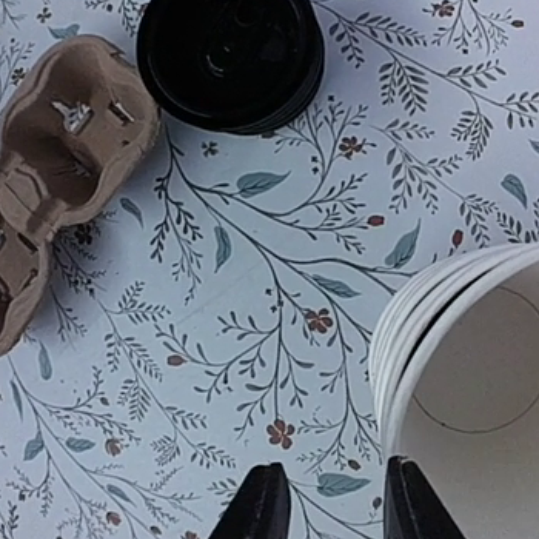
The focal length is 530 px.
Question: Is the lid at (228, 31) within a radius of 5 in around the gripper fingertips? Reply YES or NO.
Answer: NO

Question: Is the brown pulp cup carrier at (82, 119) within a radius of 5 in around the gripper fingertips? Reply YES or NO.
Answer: NO

